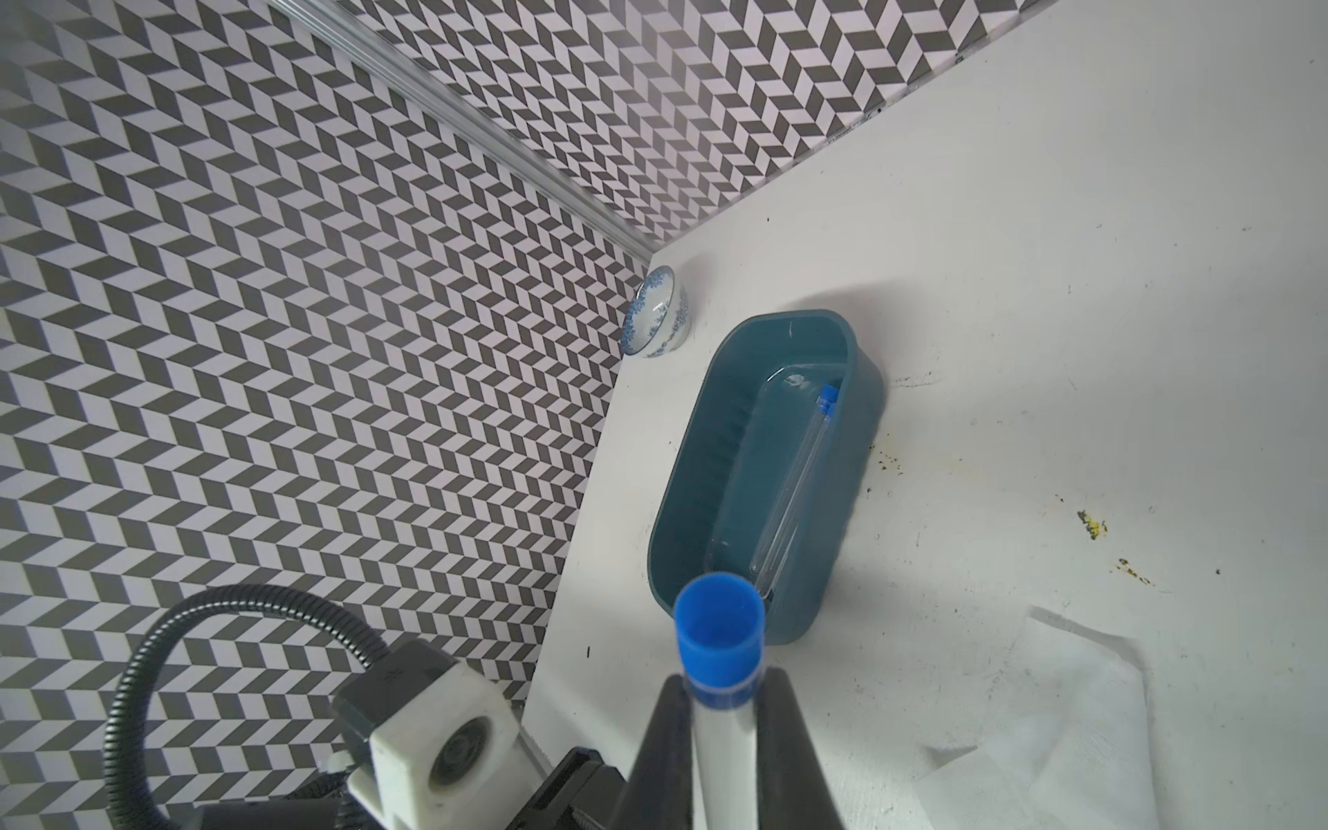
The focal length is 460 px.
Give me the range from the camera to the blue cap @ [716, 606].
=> 7.7 cm
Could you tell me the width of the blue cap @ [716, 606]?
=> 1.4 cm
